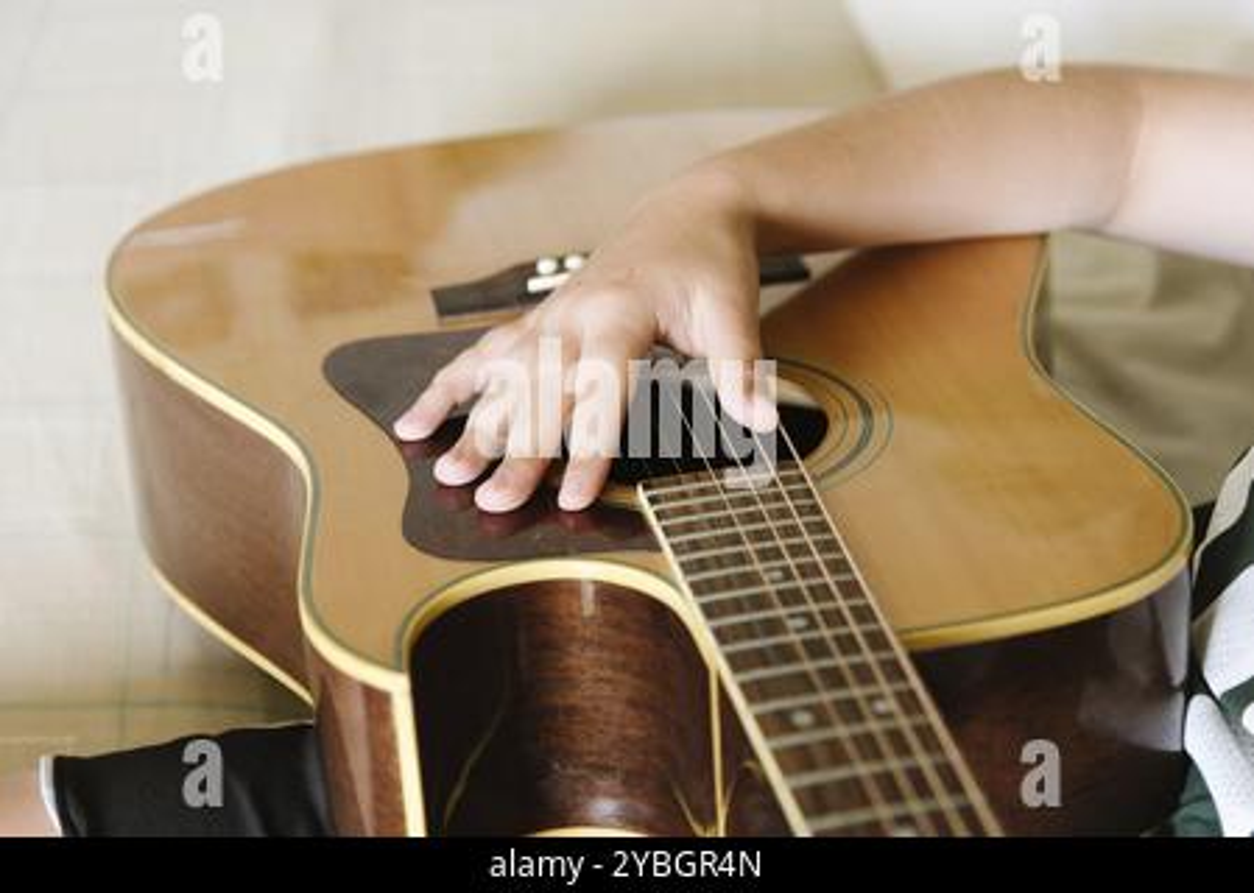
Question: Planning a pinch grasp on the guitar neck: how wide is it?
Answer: Around 54 mm

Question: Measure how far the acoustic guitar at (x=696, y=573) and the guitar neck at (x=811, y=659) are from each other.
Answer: Around 65 mm

